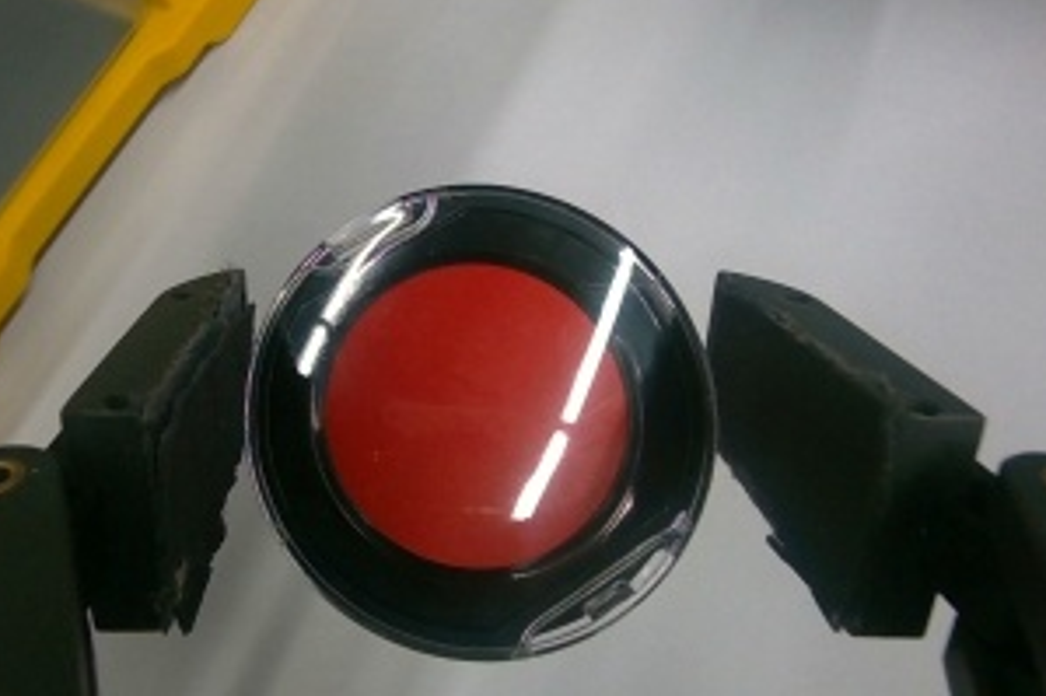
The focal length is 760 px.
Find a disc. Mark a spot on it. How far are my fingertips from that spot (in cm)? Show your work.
Where the fingertips would meet: pixel (477, 327), depth ≈ 11.4 cm
Disc: pixel (477, 421), depth ≈ 8.3 cm
Ahead = object depth - fingertip depth = 8.3 - 11.4 = -3.1 cm
Right of the fingertips ≈ -0.3 cm
Down from the fingertips ≈ 0.8 cm
Total distance = √(ahead² + right² + down²) = √((-3.1)² + (-0.3)² + 0.8²) = 3.2 cm
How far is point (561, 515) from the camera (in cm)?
8.0
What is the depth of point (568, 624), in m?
0.077
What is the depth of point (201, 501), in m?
0.079
